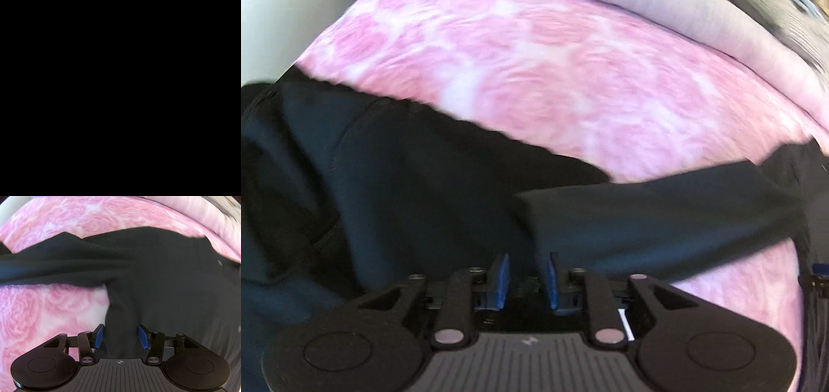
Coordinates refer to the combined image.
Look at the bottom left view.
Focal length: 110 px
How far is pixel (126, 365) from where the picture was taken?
It's about 48 millimetres away.
